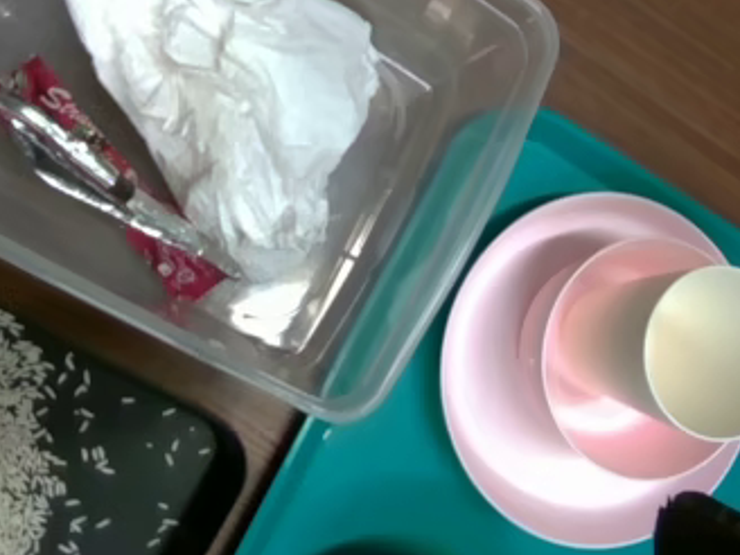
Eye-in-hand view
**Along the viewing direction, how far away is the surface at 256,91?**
32 cm.

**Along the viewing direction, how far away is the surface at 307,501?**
37 cm.

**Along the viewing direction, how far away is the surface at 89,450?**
34 cm.

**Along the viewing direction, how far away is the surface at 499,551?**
40 cm.

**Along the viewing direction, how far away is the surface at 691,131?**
44 cm.

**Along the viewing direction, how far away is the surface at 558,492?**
40 cm.

